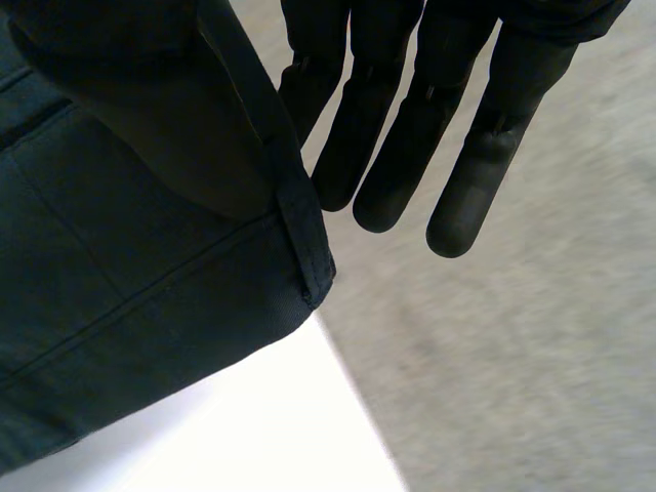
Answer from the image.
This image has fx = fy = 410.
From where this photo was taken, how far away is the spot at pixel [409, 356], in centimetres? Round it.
69 centimeters
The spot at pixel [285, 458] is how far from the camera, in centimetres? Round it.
52 centimeters
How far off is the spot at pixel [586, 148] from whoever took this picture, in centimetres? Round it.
55 centimeters
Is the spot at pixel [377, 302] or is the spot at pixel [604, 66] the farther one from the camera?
the spot at pixel [377, 302]
